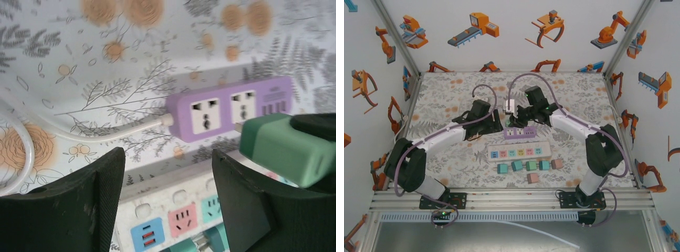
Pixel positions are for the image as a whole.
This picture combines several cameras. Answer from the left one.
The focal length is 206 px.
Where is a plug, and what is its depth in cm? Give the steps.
Position in the image: (283, 149)
Edges: (271, 170), (294, 129)
Size in the image = sqrt((294 - 271)^2 + (170 - 129)^2) = 47 px
Actual size: about 2.7 cm
Distance = focal length * actual size / size in the image = 206 * 2.7 / 47 = 11.8 cm
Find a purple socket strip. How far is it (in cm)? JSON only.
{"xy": [231, 107], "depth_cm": 22.5}
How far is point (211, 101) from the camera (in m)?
0.21
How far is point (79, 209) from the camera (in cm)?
7.5
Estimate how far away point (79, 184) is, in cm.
8.0
